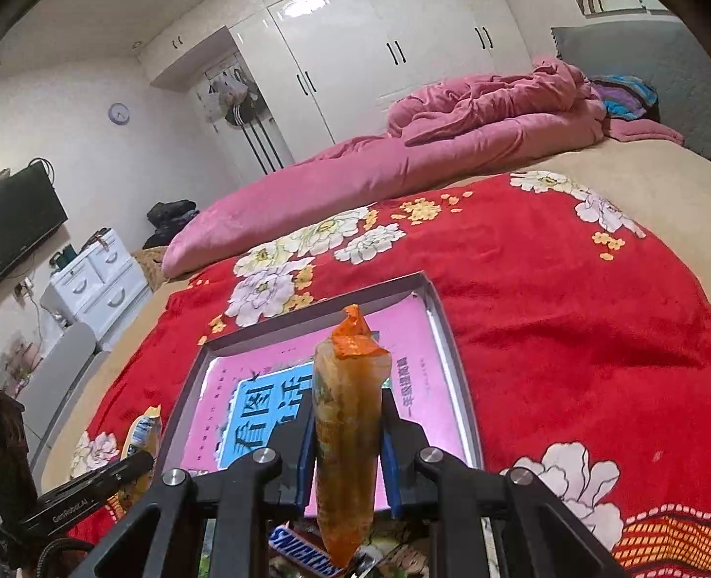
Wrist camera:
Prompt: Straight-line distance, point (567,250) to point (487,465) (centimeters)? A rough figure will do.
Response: 25

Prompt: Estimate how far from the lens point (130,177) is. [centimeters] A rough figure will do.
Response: 179

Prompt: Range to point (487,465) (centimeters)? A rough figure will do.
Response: 16

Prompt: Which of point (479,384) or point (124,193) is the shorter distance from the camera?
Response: point (479,384)

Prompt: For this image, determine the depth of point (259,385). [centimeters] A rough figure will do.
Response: 31

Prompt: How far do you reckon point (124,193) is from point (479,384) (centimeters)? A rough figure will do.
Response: 255

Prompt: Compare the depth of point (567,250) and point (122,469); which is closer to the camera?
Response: point (122,469)

